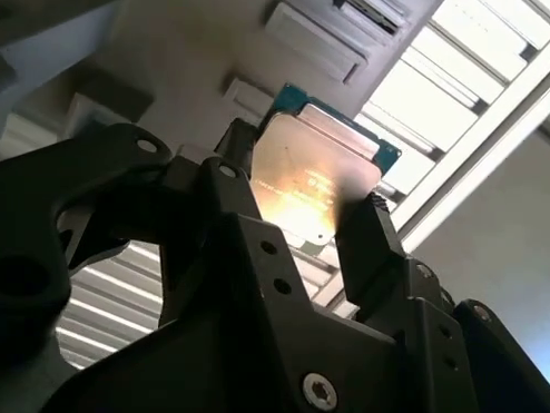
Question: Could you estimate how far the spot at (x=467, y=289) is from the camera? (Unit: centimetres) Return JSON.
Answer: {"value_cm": 149.4}

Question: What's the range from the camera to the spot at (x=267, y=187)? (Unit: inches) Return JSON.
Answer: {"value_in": 5.5}

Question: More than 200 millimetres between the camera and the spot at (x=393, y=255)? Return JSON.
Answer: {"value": false}

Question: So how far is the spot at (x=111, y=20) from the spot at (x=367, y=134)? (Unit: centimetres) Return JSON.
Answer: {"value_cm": 17.1}

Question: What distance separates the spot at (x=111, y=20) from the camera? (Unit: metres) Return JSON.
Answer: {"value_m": 0.233}

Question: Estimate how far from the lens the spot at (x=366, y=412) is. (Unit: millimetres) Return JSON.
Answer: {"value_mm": 70}

